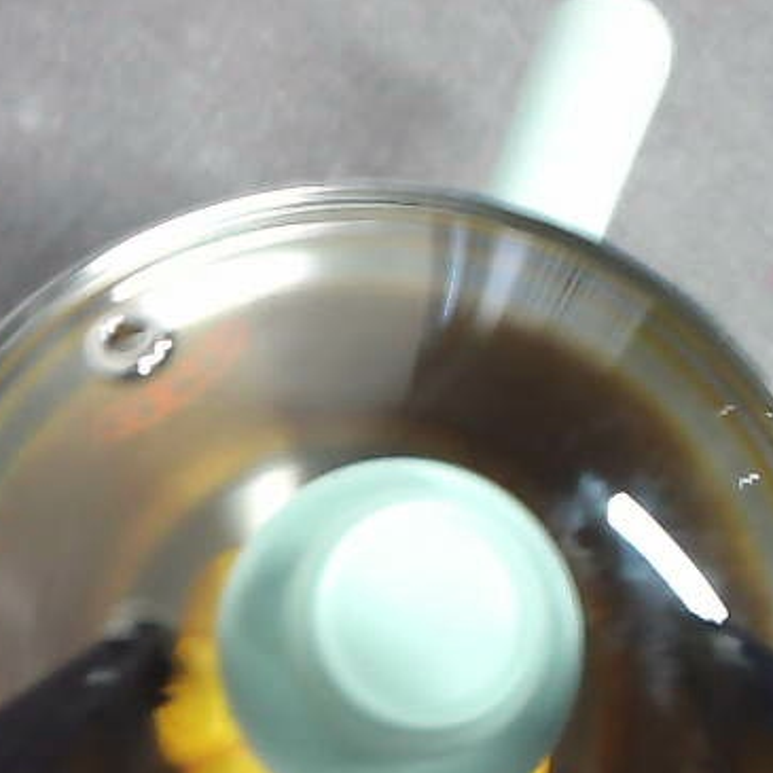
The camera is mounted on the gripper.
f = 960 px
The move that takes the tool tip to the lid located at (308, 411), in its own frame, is 2 centimeters left, 1 centimeter up and 5 centimeters forward.
